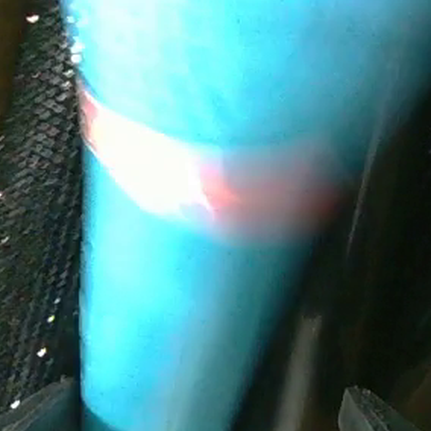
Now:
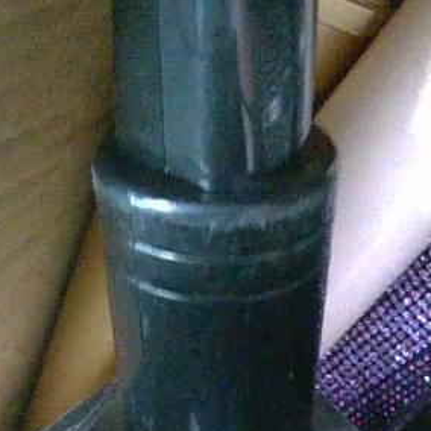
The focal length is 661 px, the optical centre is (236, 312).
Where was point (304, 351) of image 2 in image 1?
moved
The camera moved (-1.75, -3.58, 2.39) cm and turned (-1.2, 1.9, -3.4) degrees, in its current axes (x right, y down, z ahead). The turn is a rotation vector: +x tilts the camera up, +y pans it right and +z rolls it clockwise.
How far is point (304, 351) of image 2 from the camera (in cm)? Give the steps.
Same point in image 1: it moved, so can't triangulate
Depth by eye ≈ 9.7 cm
